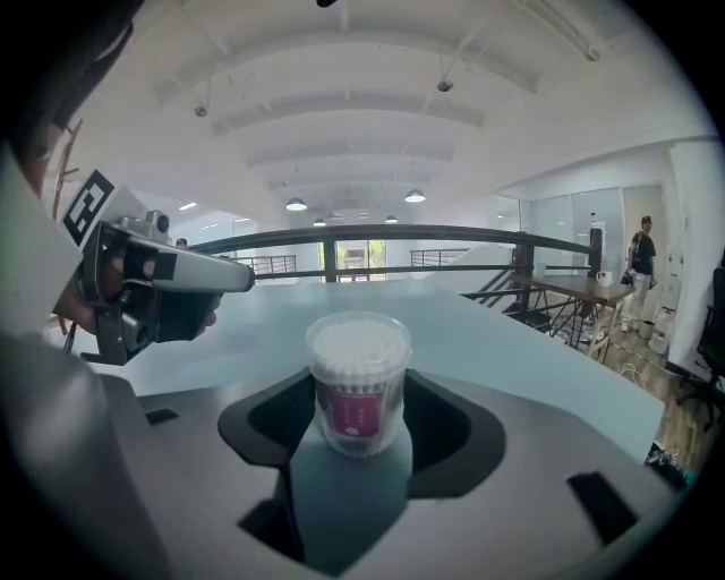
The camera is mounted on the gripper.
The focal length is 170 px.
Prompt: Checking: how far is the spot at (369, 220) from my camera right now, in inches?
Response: Approximately 256.1 inches.

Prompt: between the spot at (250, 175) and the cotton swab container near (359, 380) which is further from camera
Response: Looks like the spot at (250, 175).

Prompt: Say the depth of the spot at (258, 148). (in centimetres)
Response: 305.1 centimetres.

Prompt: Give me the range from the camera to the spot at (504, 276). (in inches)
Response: Estimated at 98.6 inches.

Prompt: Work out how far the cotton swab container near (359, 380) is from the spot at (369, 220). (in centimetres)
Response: 697.8 centimetres

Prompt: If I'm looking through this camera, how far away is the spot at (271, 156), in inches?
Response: 135.2 inches.

